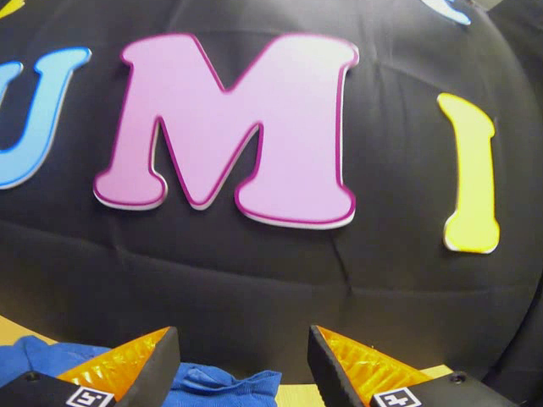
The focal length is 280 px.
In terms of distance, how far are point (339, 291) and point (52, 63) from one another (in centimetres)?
62.0

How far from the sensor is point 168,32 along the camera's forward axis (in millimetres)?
308

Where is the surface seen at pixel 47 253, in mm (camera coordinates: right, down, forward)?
(-342, 83, 307)

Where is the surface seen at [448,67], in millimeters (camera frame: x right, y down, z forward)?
(324, -280, 352)

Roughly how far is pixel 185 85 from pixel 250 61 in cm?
9.2

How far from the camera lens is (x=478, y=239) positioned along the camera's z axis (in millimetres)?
339

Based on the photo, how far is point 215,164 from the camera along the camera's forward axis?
0.309m

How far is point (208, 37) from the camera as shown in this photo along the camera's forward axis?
31.2 centimetres

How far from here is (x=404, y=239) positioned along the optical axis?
1.079 feet

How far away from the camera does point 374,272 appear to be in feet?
1.080

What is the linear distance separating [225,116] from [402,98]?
250 mm

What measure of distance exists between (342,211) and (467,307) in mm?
321

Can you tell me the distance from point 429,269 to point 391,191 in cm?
14.4

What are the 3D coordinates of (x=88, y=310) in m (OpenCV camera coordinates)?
(-0.276, 0.183, 0.317)

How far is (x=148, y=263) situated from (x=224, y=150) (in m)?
0.189

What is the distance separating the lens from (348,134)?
31.7 centimetres

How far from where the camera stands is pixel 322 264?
1.065ft

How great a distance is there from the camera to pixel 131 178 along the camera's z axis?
30.8cm
